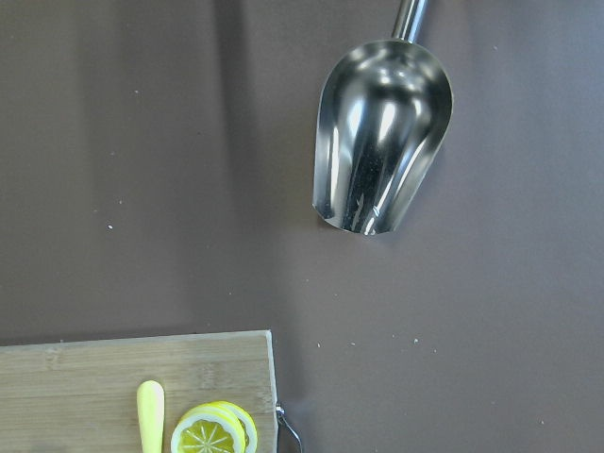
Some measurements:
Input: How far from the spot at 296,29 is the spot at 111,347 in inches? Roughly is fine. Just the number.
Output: 12
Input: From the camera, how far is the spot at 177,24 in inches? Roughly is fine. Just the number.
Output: 15
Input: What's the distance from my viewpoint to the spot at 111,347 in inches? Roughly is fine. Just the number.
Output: 14
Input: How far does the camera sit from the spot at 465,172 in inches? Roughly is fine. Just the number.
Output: 14
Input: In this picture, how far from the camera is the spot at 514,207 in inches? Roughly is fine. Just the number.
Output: 14
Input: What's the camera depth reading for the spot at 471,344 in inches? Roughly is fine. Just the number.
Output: 14
